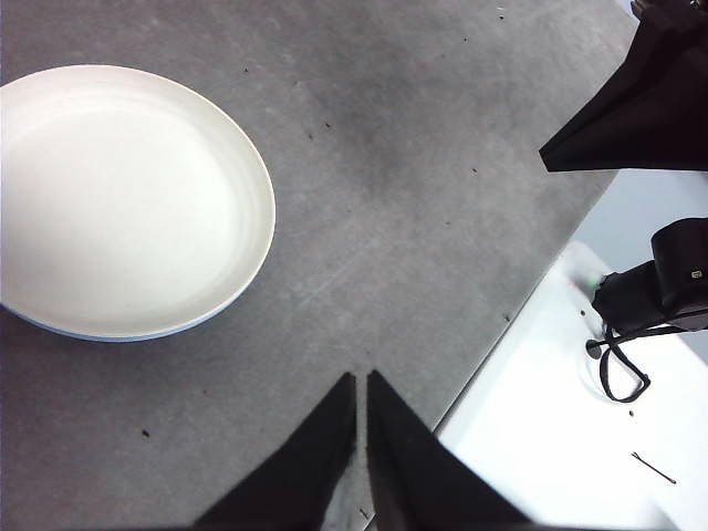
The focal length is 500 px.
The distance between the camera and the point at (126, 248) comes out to 320 millimeters.
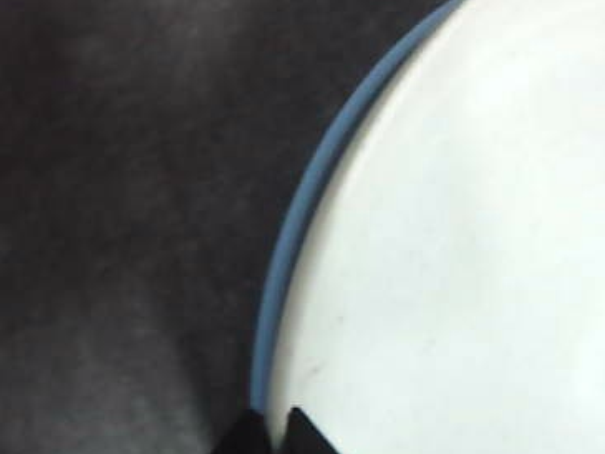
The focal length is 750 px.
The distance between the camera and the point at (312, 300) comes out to 126 millimeters.
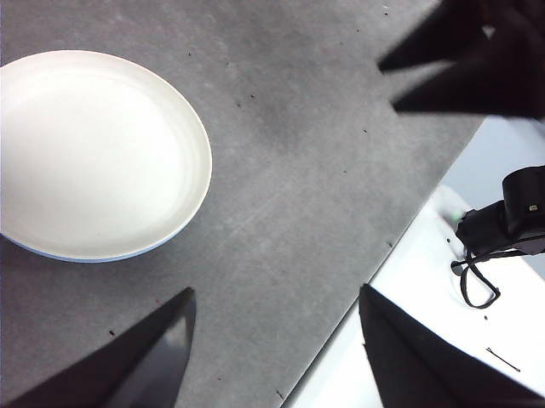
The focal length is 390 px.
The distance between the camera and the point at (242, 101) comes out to 458 millimeters.
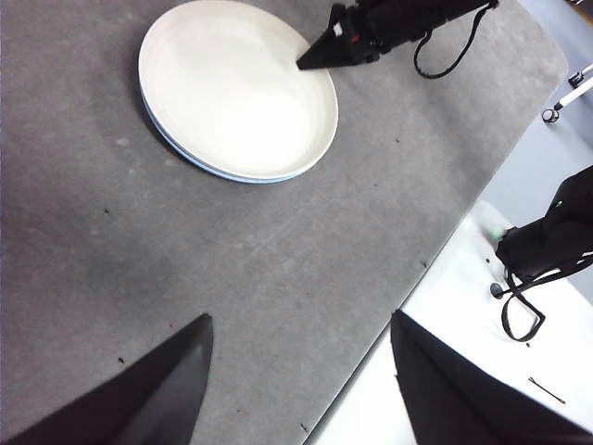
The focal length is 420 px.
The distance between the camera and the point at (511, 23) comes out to 759 millimeters.
